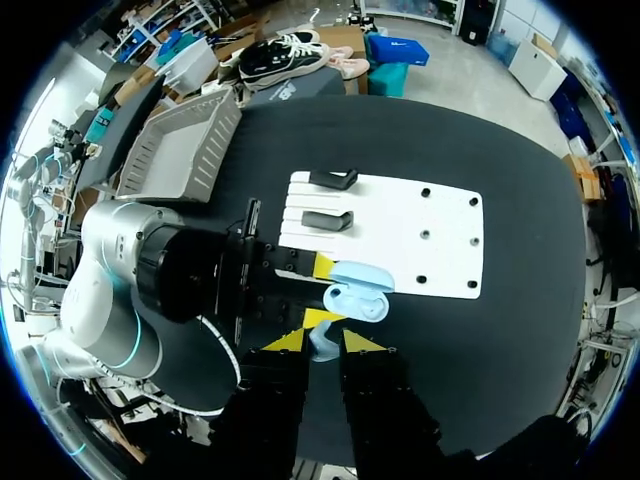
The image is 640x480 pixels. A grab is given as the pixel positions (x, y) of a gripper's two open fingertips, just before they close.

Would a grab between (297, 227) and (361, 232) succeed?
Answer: Yes

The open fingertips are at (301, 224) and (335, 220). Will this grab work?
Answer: No

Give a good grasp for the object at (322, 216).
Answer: [[327, 239], [331, 209]]

